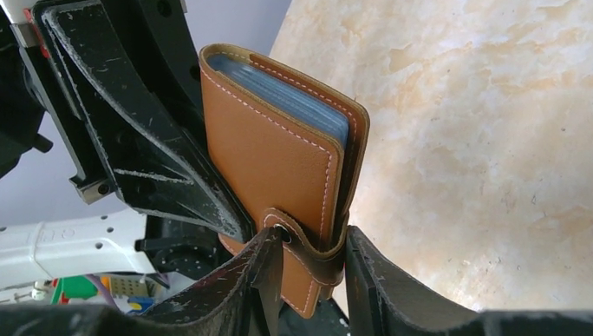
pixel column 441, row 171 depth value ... 307 mm
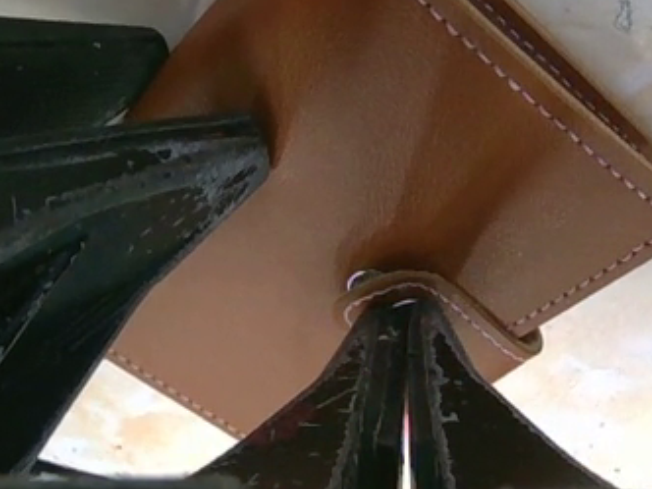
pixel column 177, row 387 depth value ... 183 mm
